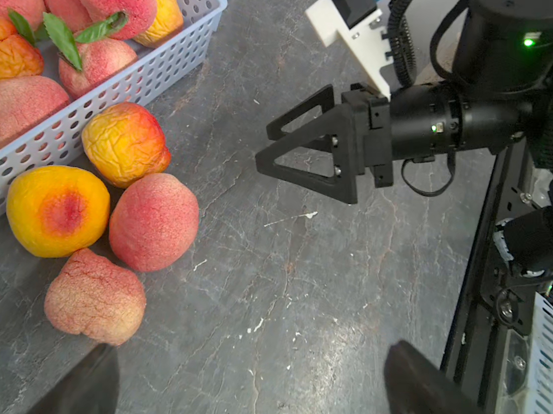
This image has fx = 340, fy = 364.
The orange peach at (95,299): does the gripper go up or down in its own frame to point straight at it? The gripper should go down.
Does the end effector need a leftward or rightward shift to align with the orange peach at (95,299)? Left, judging by the image.
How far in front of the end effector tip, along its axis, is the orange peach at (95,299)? 4.0 inches along the approach axis.
